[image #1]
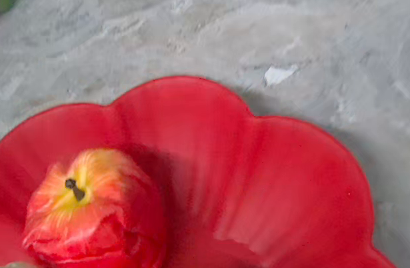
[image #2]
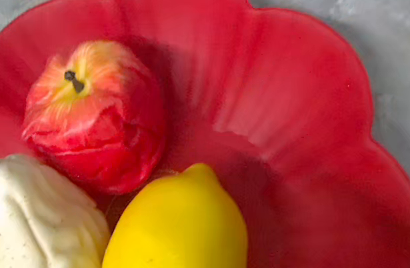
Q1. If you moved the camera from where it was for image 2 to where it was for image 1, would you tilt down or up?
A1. Up

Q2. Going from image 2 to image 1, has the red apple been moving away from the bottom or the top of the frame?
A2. The top

